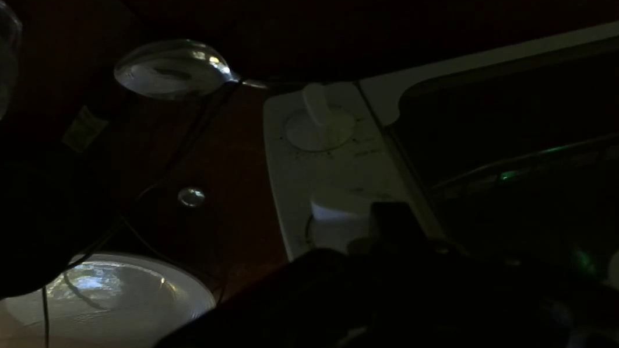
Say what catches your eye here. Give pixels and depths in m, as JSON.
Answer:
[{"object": "spoon", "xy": [169, 70], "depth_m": 0.247}, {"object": "higher knob", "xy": [333, 231], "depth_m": 0.191}, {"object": "plate", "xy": [109, 347], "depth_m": 0.435}]

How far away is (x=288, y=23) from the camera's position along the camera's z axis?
0.266 meters

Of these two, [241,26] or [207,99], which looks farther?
[207,99]

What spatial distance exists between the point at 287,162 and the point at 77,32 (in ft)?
0.464

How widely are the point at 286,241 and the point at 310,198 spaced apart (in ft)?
0.076

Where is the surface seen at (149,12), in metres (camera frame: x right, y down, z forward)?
(-0.091, -0.092, 0.246)

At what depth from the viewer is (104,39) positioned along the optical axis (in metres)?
0.251

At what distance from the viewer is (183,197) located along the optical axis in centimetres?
34.4

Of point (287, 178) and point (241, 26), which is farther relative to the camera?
point (241, 26)

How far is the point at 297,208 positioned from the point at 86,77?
0.528 feet

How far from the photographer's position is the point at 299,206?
0.207 meters

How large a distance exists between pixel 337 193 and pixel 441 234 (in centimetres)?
5.1

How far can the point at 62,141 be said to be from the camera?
26.3 cm

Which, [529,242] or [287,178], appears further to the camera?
[287,178]

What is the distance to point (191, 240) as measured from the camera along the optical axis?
1.248 feet

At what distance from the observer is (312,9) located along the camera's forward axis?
0.263 meters

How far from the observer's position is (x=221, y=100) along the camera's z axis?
289mm

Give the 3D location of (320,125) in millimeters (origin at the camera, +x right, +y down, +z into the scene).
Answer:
(6, -26, 230)
